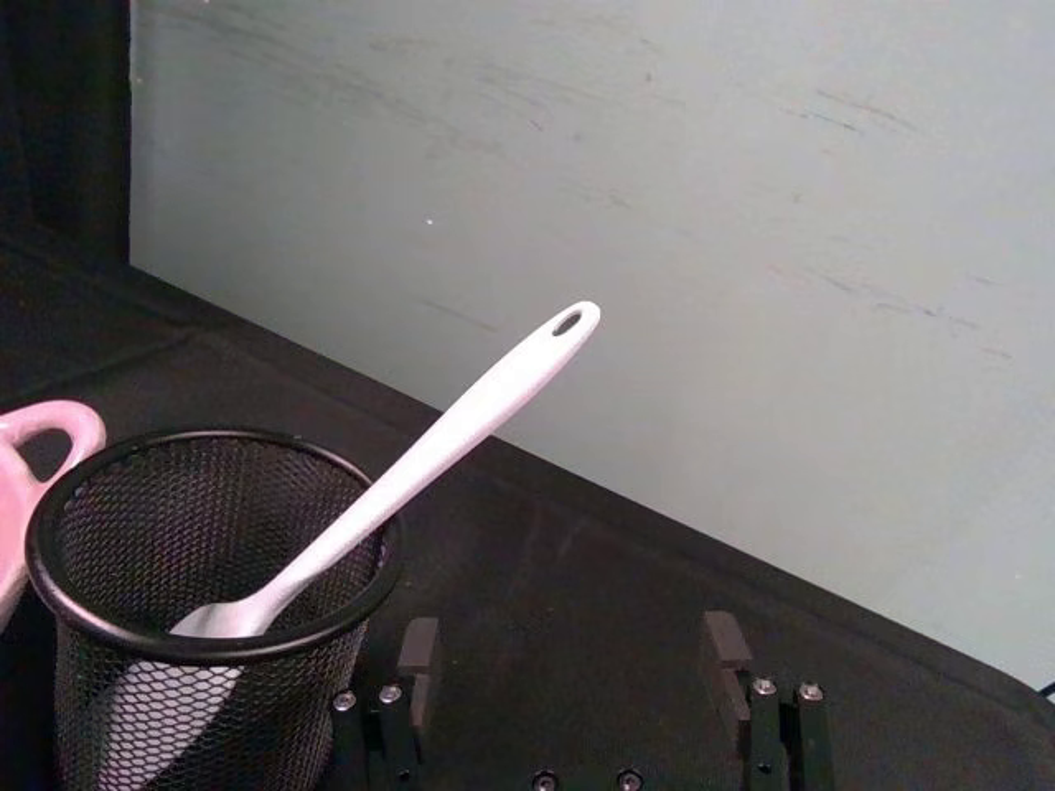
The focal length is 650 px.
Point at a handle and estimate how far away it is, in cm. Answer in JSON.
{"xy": [515, 379], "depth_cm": 19.1}
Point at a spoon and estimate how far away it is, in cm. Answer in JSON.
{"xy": [152, 688], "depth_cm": 14.5}
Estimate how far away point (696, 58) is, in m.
0.596
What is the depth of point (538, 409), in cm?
77.7
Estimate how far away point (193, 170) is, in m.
0.801
